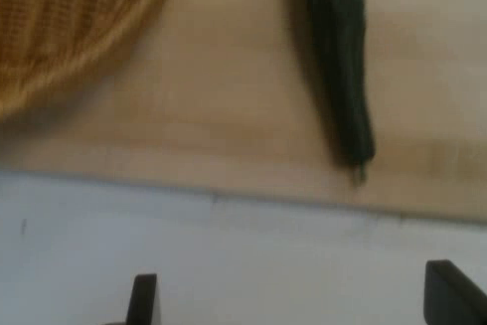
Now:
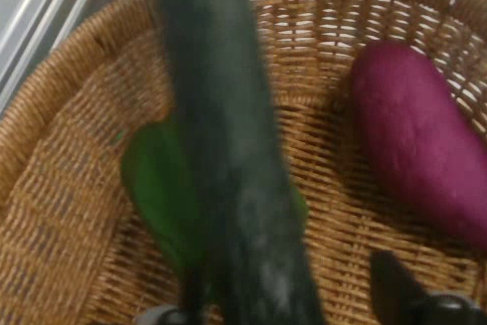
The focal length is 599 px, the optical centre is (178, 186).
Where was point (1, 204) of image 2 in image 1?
out of view
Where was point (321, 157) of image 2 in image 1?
out of view
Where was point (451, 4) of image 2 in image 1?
out of view
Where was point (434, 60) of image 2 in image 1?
out of view
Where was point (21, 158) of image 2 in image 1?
out of view
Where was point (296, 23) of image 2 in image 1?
out of view
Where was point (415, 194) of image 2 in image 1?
out of view
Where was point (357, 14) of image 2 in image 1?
out of view
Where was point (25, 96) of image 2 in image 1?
out of view
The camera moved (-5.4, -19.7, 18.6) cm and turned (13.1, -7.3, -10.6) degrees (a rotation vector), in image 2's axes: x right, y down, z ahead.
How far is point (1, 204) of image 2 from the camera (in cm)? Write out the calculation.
Same point in image 1: out of view, so can't triangulate
Depth by eye ≈ 27.0 cm
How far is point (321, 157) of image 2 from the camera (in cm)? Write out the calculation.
Same point in image 1: out of view, so can't triangulate
Depth by eye ≈ 31.2 cm
